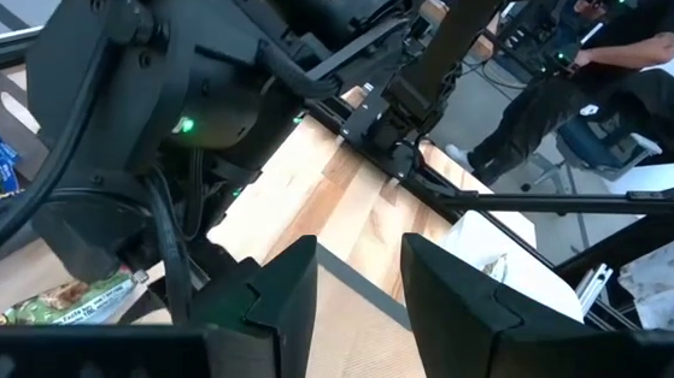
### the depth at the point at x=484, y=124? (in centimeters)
286.9 cm, roughly.

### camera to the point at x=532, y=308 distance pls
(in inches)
Roughly 2.6 in.

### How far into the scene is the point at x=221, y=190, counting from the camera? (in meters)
Roughly 0.217 m.

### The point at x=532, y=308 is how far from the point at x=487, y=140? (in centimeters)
I'd say 253.2 cm.

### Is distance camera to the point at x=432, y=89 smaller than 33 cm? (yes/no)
no

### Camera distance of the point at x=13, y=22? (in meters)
Maybe 1.575 m.

